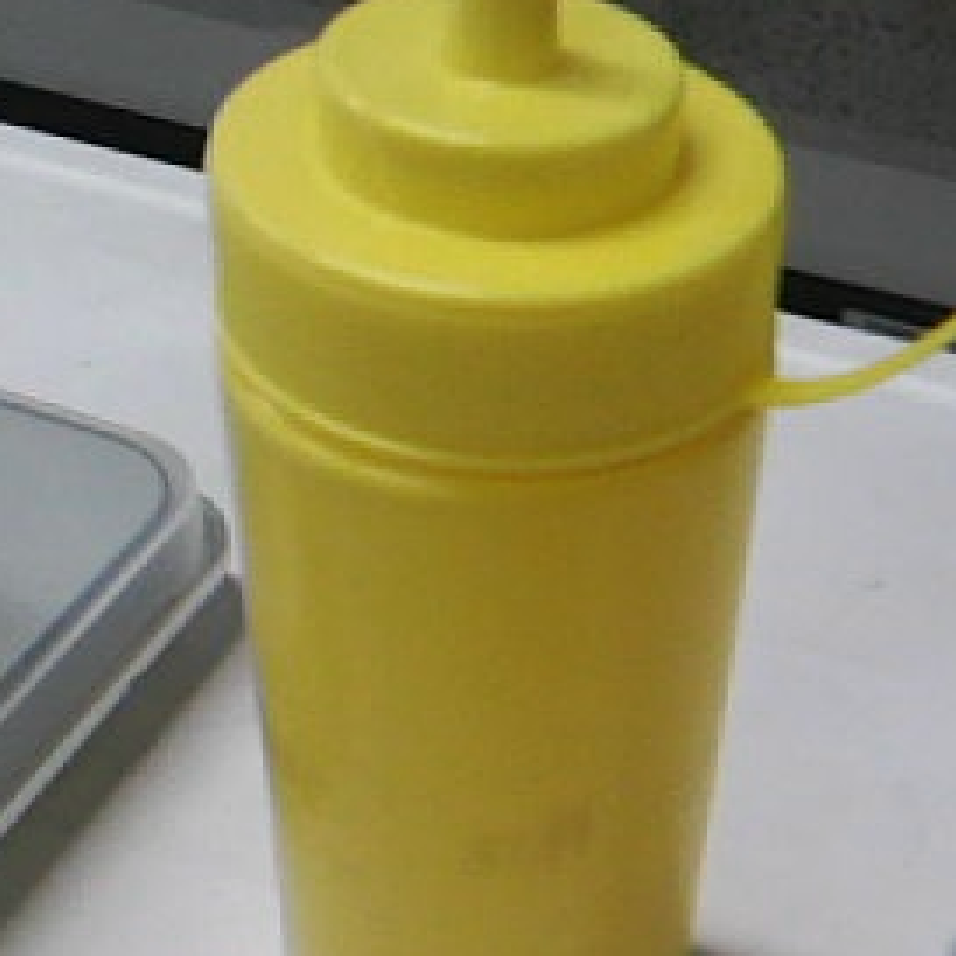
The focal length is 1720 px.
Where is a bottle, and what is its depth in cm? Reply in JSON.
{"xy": [499, 218], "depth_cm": 16.5}
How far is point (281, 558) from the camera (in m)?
0.19
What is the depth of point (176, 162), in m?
0.52
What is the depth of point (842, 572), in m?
0.39
